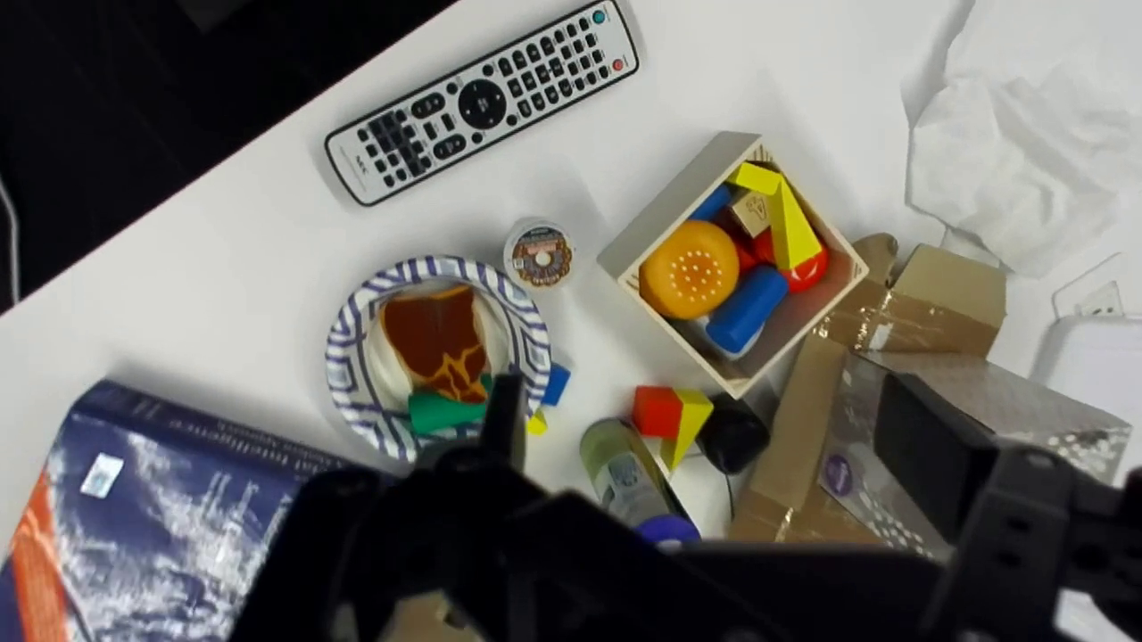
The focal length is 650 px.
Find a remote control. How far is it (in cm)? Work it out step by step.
Pixel: (402, 144)
Edge pixels: (338, 176), (628, 30)
Size in pixels = √((628 − 338)² + (176 − 30)²) = 325 px
Actual size ≈ 20.9 cm
Depth = focal length × actual size / size in pixels = 650 × 20.9 / 325 = 41.8 cm
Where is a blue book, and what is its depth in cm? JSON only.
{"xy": [168, 484], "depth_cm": 40.1}
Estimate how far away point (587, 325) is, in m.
0.50
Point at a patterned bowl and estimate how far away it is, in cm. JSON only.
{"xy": [367, 377], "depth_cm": 42.1}
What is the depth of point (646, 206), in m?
0.48
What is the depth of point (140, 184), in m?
1.01
